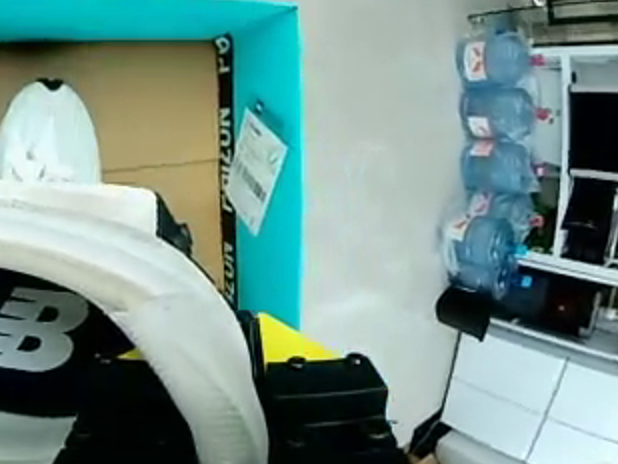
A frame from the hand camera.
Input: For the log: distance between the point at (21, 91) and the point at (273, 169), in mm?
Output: 254 millimetres.
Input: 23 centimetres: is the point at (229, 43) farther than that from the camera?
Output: Yes.
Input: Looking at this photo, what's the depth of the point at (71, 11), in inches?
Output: 9.3 inches.
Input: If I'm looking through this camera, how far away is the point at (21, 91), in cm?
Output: 30.8 centimetres.
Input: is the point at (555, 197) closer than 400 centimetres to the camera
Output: Yes.
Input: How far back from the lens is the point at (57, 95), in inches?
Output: 11.4 inches.
